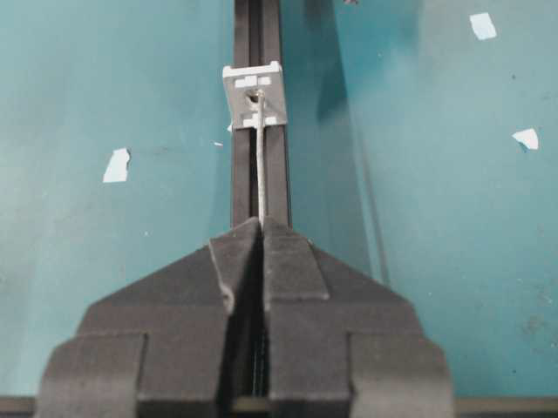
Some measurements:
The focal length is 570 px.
### Tell me the distance from the viewpoint to the fitting at [254, 97]. (in m)
approx. 0.195 m

### Depth reading at point [431, 52], in m?
approx. 0.270 m

### What's the camera's distance to point [353, 77], in m?
approx. 0.267 m

### camera to point [545, 113] distance pls
(in m)
approx. 0.243 m

### How far away from the viewer does point [409, 64] sit, in m?
approx. 0.267 m

### Check: point [77, 108] nearer than 0.4 m to camera? (Y/N)
Y

### What is the true 3D distance from point [431, 52] to the fitting at [254, 97], in m?
approx. 0.117 m

### Looking at this photo, what's the depth of point [283, 16], in m?
approx. 0.295 m

